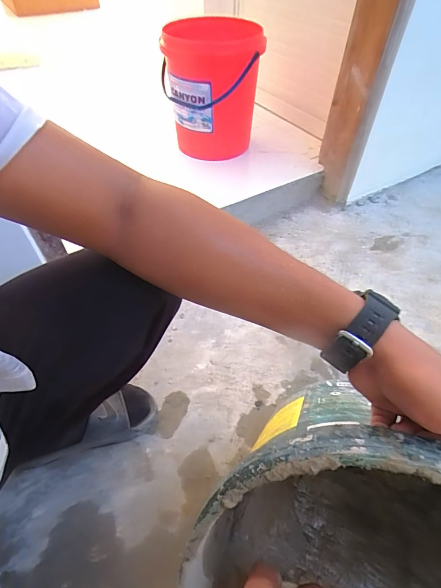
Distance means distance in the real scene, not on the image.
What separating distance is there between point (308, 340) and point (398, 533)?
1.022 feet

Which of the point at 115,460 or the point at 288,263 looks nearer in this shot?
the point at 288,263

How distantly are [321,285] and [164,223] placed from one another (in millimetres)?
140

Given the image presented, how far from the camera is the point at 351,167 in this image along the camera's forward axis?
1.044 metres

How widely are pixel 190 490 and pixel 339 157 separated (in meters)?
0.974

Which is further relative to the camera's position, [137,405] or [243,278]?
[137,405]

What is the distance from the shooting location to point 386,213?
111.0 centimetres

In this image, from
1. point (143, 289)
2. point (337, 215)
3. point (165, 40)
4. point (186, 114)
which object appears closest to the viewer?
point (143, 289)

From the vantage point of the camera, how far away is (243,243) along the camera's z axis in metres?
0.277

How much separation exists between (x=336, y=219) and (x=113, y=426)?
875 millimetres

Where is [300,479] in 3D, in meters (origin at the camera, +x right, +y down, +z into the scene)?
(0.105, 0.243, 0.437)

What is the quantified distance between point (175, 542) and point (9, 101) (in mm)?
618

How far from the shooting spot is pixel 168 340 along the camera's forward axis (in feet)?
2.522

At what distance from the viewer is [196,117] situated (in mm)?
985

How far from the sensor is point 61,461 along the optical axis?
607mm

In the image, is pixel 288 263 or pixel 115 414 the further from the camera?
pixel 115 414

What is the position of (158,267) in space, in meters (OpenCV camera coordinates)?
(-0.056, -0.023, 0.298)

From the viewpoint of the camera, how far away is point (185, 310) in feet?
2.698

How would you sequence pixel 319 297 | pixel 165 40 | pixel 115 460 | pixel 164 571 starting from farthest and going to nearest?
pixel 165 40 → pixel 115 460 → pixel 164 571 → pixel 319 297

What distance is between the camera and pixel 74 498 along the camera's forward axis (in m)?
0.576

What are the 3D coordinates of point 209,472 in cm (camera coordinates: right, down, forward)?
(-2.0, 32.2, 60.0)

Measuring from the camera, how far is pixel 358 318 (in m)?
0.249

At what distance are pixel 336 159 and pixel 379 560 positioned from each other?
0.988 metres
